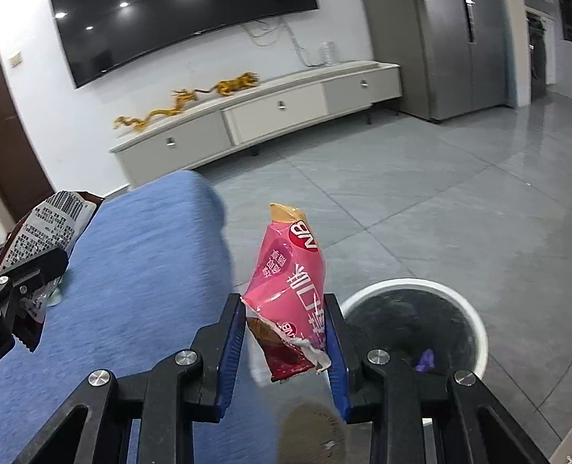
Q: Camera-to-white trash bin seen at (x=471, y=321) range? Answer in a sentence.
A: By my estimate, the white trash bin seen at (x=471, y=321) is 14.4 inches from the camera.
Q: What's the camera's distance to the surface at (x=251, y=224)? Answer in a sentence.
A: Seen from the camera, the surface at (x=251, y=224) lies at a depth of 46.0 inches.
Q: Tell me the distance between the surface at (x=182, y=256) and the white trash bin seen at (x=471, y=321). Answer in a sentence.
A: The distance separating the surface at (x=182, y=256) and the white trash bin seen at (x=471, y=321) is roughly 16.3 inches.
Q: ok so the surface at (x=182, y=256) and the pink wrapper seen at (x=291, y=292), which one is further away from the camera in this shot
Answer in a sentence.
A: Of the two, the surface at (x=182, y=256) and the pink wrapper seen at (x=291, y=292), the farther is the surface at (x=182, y=256).
Q: What distance separates the surface at (x=75, y=127) from the camera? Answer in a sentence.
A: The camera is separated from the surface at (x=75, y=127) by 54.0 inches.
Q: Check: the surface at (x=196, y=127) nearer than 30 inches to camera? True or false?
A: false
Q: Where along the depth axis is the surface at (x=436, y=356), counting from the camera? Answer in a sentence.
A: The distance between the lens and the surface at (x=436, y=356) is 18.6 inches.
